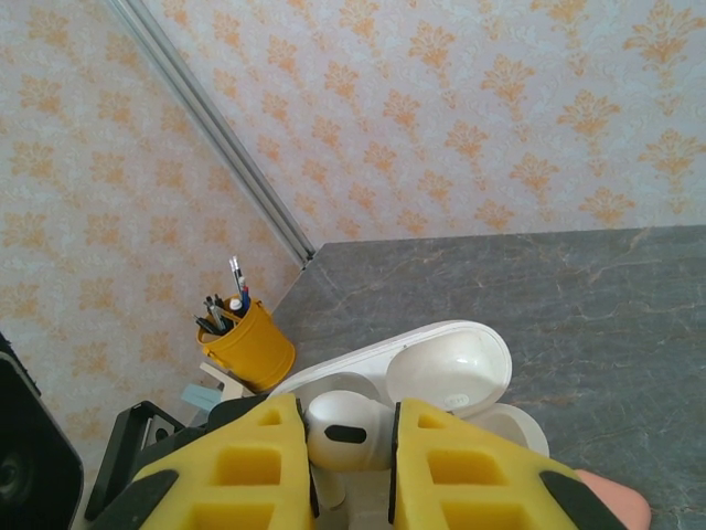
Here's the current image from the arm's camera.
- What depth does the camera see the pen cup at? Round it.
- 23 inches
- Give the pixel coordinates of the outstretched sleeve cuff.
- I can't tell, because I don't see any outstretched sleeve cuff.
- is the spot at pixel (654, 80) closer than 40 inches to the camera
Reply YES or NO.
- YES
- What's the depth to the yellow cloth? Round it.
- I can't tell, because I don't see any yellow cloth.
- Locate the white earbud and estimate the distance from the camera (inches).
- (349, 433), 3 inches
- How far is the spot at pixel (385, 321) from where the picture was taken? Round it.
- 24 inches
